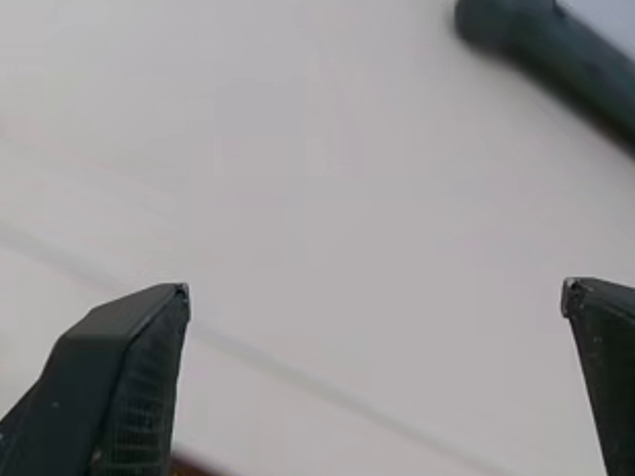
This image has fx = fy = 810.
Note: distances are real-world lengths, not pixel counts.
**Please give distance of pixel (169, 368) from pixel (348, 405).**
The 3D distance between pixel (169, 368) and pixel (348, 405) comes to 164 millimeters.

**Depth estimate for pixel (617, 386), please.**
Seen from the camera, pixel (617, 386) lies at a depth of 89 millimeters.

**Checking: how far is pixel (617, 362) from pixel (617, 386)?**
The direct distance between pixel (617, 362) and pixel (617, 386) works out to 3 millimeters.

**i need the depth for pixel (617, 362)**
Along the camera's viewing axis, pixel (617, 362) is 88 millimeters out.

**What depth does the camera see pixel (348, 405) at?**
From where the picture was taken, pixel (348, 405) is about 251 millimeters away.

